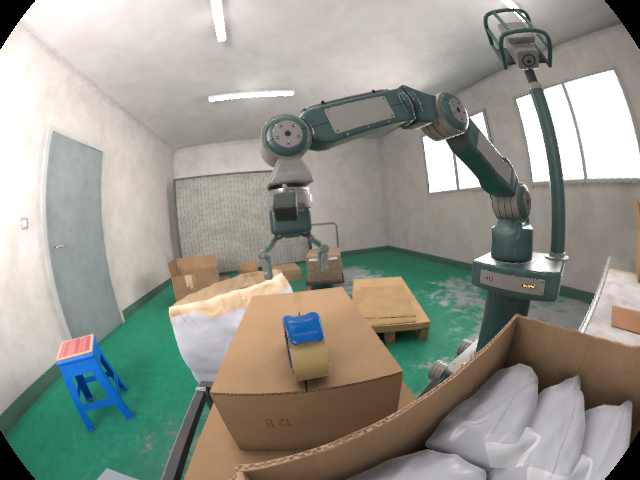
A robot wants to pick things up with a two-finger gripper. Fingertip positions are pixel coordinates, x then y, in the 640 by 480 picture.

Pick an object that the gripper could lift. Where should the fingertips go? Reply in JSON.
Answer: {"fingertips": [[280, 344], [330, 336]]}

